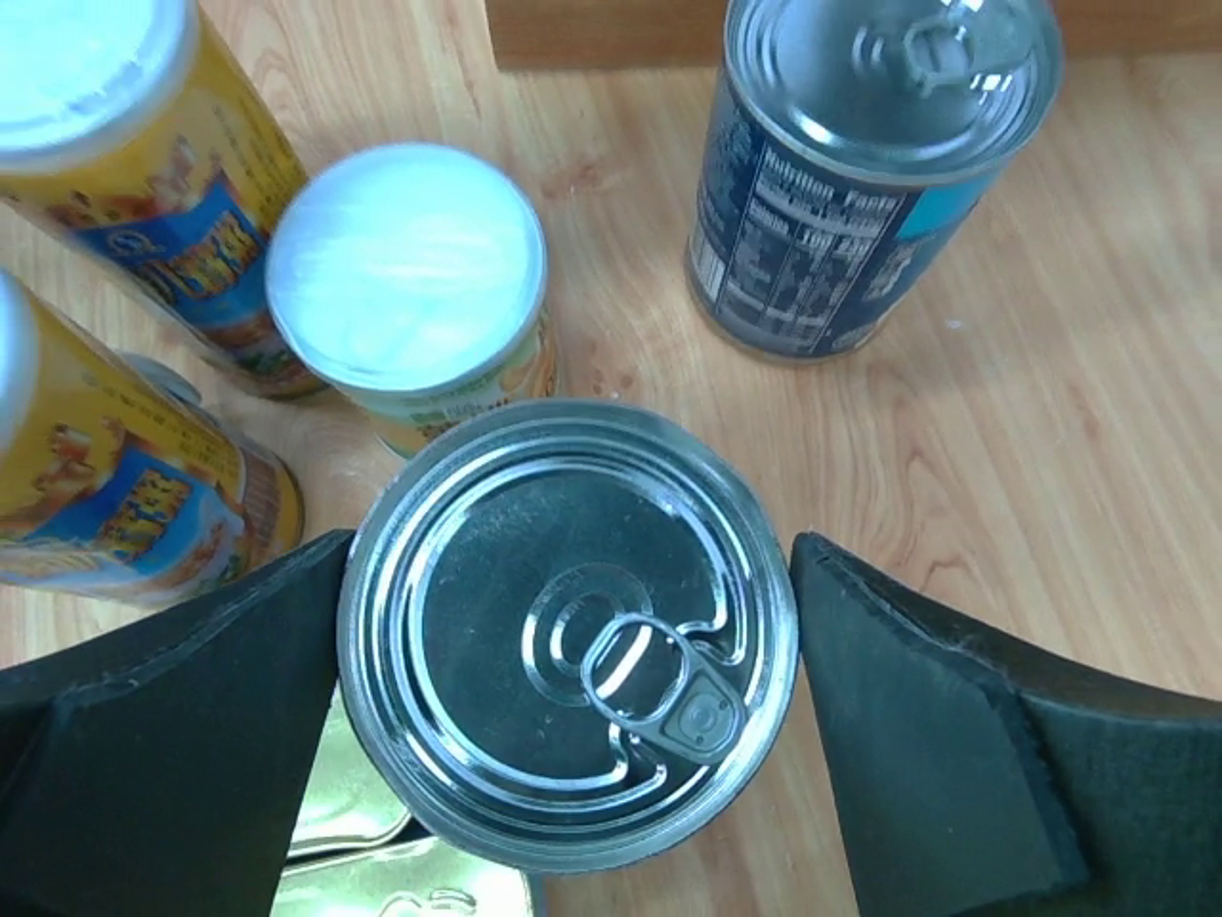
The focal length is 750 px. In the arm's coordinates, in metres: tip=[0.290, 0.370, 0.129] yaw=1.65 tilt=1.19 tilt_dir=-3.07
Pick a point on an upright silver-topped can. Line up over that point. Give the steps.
Upright silver-topped can: pixel (568, 660)
Where the gripper would land: (573, 551)
Offset right in the image ≈ -0.001 m
Offset up in the image ≈ -0.022 m
Image right, in the arm's axes = (cos(yaw), sin(yaw)) = (cos(1.65), sin(1.65)) = (-0.079, 0.997)
Image up, in the arm's axes = (-sin(yaw), cos(yaw)) = (-0.997, -0.079)
Move = offset right · image right + offset up · image up = -0.001 · (-0.079, 0.997) + (-0.022) · (-0.997, -0.079) = (0.022, 0.001) m
Target = tip + move = (0.290, 0.370) + (0.022, 0.001) = (0.312, 0.371) m
Length of the move = √(0.022² + 0.001²) = 0.022 m
Already lined up (within 0.02 m)? 0.022 ≥ 0.02, so no
